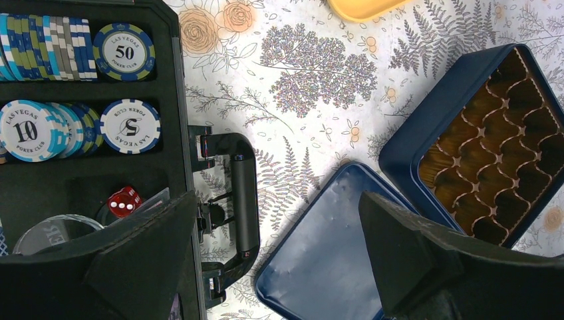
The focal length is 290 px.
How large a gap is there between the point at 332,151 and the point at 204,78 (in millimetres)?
149

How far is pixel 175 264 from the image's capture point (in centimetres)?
11.9

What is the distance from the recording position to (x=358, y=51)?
11.88 inches

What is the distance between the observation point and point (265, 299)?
0.311 meters

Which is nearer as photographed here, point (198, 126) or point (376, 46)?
point (198, 126)

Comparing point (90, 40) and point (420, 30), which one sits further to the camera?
point (420, 30)

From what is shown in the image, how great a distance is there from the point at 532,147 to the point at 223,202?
364 millimetres

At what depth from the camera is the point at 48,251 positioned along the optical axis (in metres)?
0.071

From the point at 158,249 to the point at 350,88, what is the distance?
0.259m

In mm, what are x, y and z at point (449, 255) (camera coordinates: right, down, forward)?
(42, 23, 71)

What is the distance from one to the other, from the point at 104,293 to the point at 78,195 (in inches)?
6.66

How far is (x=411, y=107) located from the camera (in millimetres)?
331

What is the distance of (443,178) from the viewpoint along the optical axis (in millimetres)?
328

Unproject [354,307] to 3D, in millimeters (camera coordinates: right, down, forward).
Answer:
(88, 178, 351)

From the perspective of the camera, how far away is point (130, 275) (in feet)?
0.277

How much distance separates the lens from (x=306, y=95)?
293mm

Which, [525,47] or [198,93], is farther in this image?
[525,47]

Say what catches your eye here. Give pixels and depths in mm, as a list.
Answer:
- red die (123, 200): 210 mm
